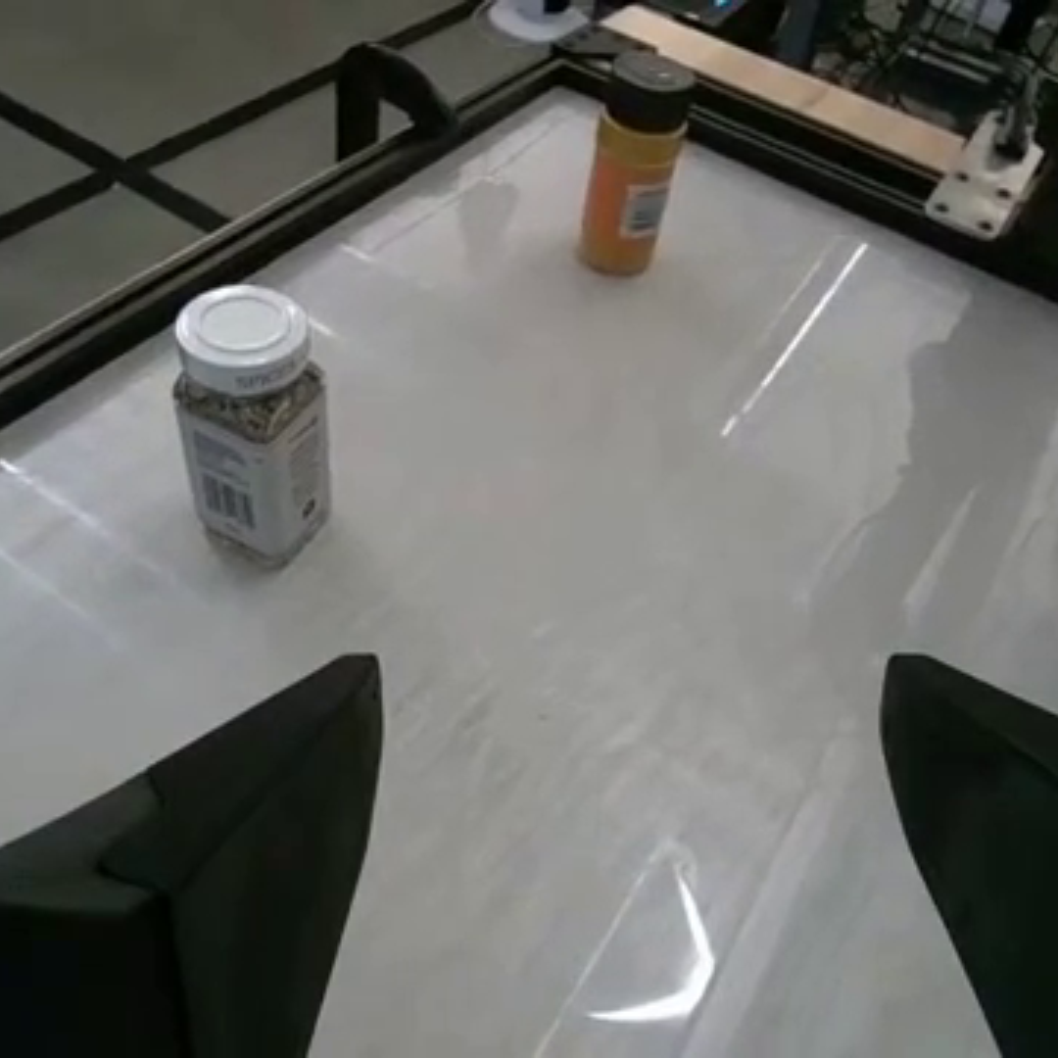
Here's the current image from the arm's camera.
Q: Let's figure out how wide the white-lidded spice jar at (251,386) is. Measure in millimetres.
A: 52 mm
